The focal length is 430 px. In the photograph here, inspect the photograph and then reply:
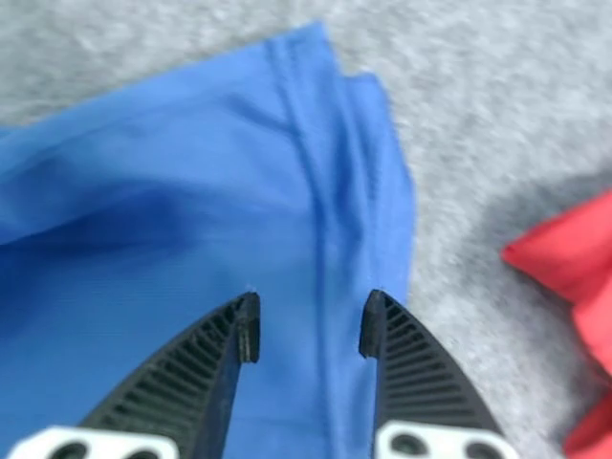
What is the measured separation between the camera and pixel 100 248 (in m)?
0.160

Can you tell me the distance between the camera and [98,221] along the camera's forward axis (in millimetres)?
157

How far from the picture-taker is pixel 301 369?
0.157 metres

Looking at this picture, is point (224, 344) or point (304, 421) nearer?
point (224, 344)

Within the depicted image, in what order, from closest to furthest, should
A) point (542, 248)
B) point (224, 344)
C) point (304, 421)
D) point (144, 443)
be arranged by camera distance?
point (144, 443)
point (224, 344)
point (542, 248)
point (304, 421)

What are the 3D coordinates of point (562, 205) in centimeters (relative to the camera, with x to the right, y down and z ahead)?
(9.1, -0.7, 15.1)

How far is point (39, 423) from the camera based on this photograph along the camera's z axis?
16.2 cm

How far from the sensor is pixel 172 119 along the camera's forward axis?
156 mm

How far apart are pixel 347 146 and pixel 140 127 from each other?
0.074 metres

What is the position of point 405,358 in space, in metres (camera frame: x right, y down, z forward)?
(0.023, 0.029, 0.095)

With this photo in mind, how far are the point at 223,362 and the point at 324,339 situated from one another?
63 mm

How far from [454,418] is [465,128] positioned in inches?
4.08

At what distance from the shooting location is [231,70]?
6.10 inches

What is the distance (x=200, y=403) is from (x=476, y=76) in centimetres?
13.5

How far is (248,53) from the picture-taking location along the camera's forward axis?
0.155m

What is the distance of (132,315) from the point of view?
0.160 m

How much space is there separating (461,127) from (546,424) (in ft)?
0.355

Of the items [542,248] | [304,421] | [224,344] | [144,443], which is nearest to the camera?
[144,443]

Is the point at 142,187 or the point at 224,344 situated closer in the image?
the point at 224,344

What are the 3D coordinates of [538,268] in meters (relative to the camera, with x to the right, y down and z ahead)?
(0.075, 0.014, 0.137)

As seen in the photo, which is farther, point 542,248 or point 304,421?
point 304,421

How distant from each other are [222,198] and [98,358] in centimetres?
7.5

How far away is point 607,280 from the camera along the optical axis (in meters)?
0.117
